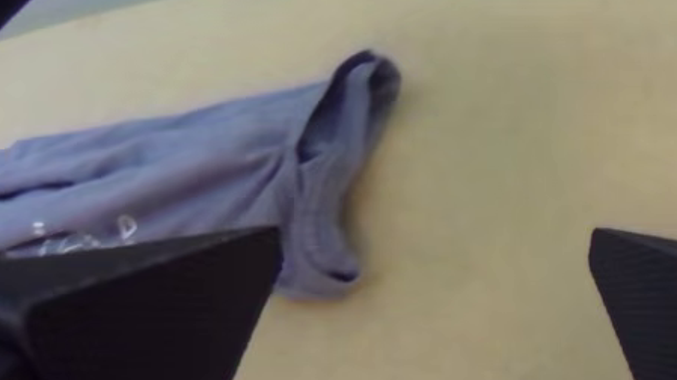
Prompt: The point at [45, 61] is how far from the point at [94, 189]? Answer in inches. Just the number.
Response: 10.6

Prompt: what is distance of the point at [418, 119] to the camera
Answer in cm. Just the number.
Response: 33.0

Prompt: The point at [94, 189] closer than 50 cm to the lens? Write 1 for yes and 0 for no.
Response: 1

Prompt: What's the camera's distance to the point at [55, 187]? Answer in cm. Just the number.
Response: 33.0

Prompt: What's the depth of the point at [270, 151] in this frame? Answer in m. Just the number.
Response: 0.301

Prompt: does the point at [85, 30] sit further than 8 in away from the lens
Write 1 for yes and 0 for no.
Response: 1

